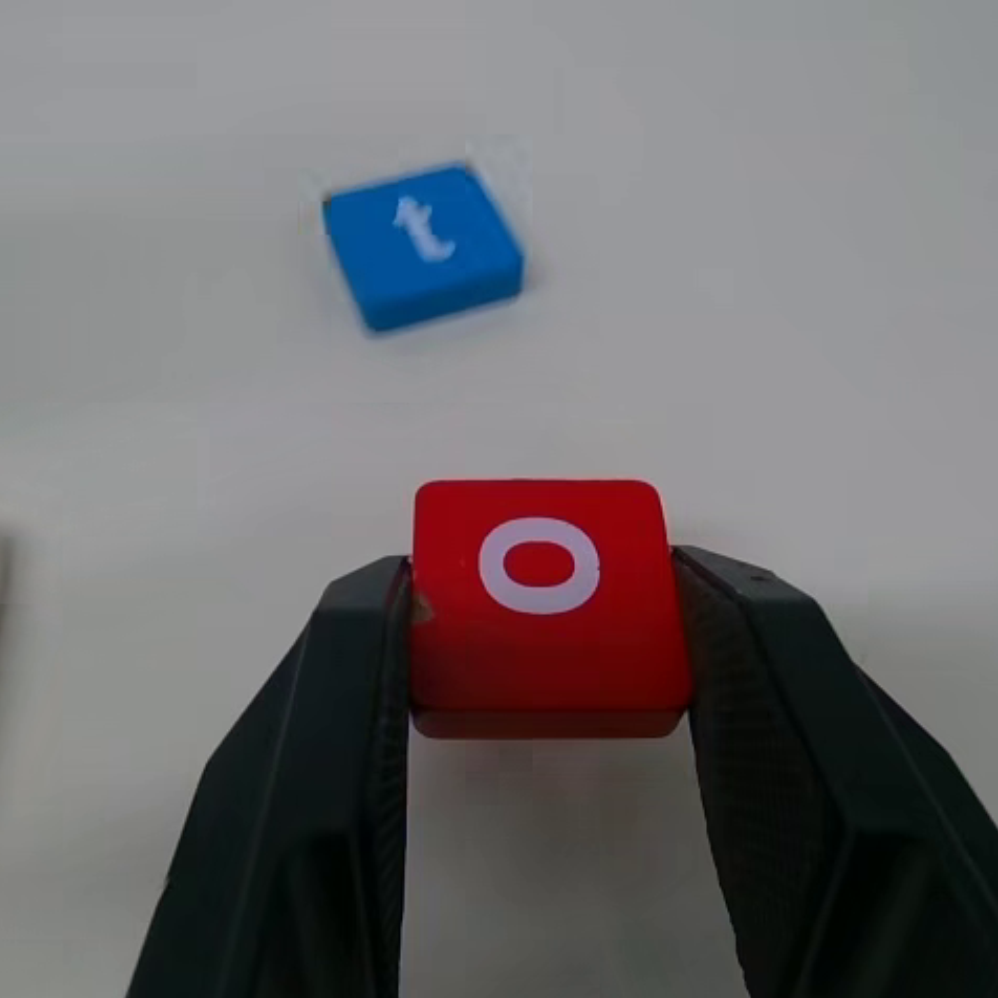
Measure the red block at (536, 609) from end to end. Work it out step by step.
Actual size ≈ 2.9 cm
Opposite edges: (416, 609), (678, 609)
Apparent size = 678 - 416 = 262 px
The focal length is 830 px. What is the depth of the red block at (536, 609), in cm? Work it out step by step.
Depth = focal length · actual size / apparent size = 830 · 2.9 / 262 = 9.2 cm
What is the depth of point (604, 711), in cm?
8.9
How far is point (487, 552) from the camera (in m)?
0.10
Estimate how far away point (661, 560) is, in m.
0.10
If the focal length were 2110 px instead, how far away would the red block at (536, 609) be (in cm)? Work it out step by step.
Depth = focal length · actual size / apparent size = 2110 · 2.9 / 262 = 23.4 cm
